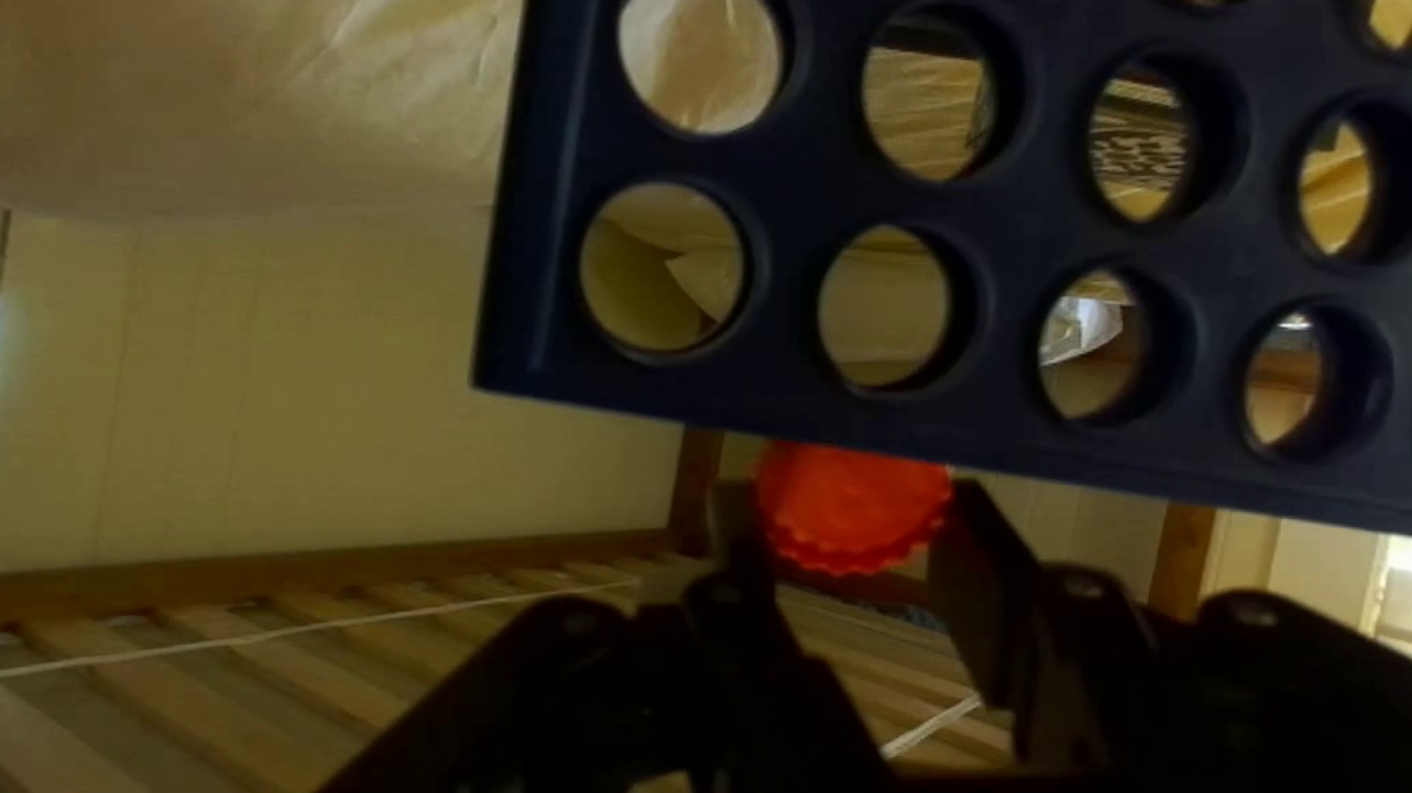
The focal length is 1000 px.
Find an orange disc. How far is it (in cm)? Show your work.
Location: (851, 505)
Opposite edges: (759, 499), (938, 528)
Span in pixels = √((938 - 759)² + (528 - 499)²) = 181 px
Physical span ≈ 2.9 cm
Distance from the camera = focal length · physical span / span in pixels = 1000 · 2.9 / 181 = 16.0 cm
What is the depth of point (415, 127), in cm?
46.2
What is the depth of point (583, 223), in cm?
13.6
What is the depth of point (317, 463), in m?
1.477
